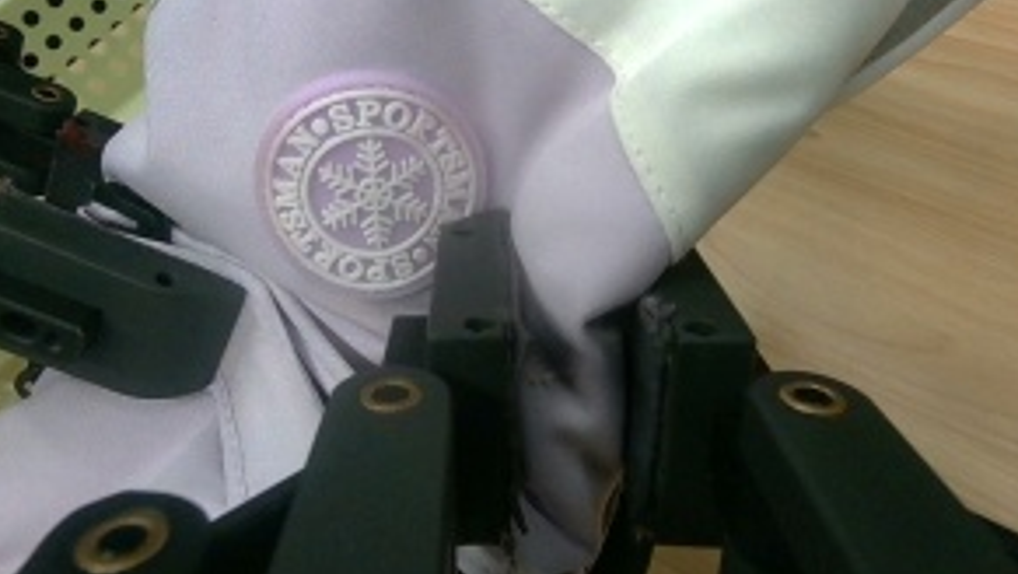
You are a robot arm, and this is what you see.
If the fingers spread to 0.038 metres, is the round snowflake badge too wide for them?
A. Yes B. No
B
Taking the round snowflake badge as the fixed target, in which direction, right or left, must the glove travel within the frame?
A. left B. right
A
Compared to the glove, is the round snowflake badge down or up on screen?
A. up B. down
B
